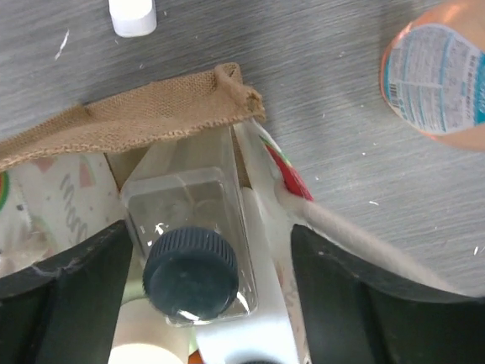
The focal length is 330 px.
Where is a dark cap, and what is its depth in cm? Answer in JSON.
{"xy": [190, 274], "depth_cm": 11.5}
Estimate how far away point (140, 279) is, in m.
0.191
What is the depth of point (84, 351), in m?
0.094
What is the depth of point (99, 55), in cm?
25.3
